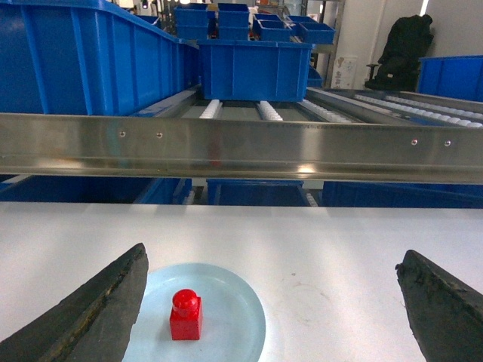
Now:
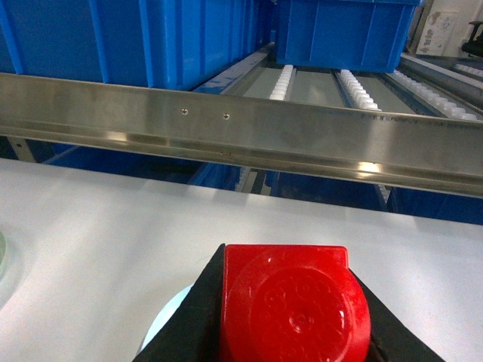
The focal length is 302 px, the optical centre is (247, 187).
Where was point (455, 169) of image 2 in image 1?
[344, 161]
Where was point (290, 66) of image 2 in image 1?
[217, 100]
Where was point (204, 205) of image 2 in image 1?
[147, 218]
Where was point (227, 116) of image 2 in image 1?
[160, 135]
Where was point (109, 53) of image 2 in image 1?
[49, 87]
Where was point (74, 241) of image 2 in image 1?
[18, 263]
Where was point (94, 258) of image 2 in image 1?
[41, 274]
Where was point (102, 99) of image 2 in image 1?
[43, 129]
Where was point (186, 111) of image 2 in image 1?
[123, 134]
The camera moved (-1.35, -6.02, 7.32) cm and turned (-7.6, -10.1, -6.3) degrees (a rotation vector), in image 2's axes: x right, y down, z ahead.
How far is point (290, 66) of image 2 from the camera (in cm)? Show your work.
In image 1: (217, 100)
Lens distortion: small
Without the rotation = (217, 100) rotated by (7.6, 10.1, 6.3) degrees = (283, 55)
Shift in y = 55 − 66 = -11 px
Pixels from centre = 55 − 187 = -132 px
Depth = (focal length × move down − pixels from centre × move ahead) ÷ shift = (302 × (-6.02) − (-132) × 7.32) ÷ (-11) = (-1818.04 − (-966.24)) ÷ (-11) = -851.8 ÷ (-11) = 77.4 cm
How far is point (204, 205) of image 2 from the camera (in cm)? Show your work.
In image 1: (147, 218)
Lens distortion: small
Without the rotation = (147, 218) rotated by (7.6, 10.1, 6.3) degrees = (203, 170)
Shift in y = 170 − 205 = -35 px
Pixels from centre = 170 − 187 = -17 px
Depth = (focal length × move down − pixels from centre × move ahead) ÷ shift = (302 × (-6.02) − (-17) × 7.32) ÷ (-35) = (-1818.04 − (-124.44)) ÷ (-35) = -1693.6 ÷ (-35) = 48.4 cm
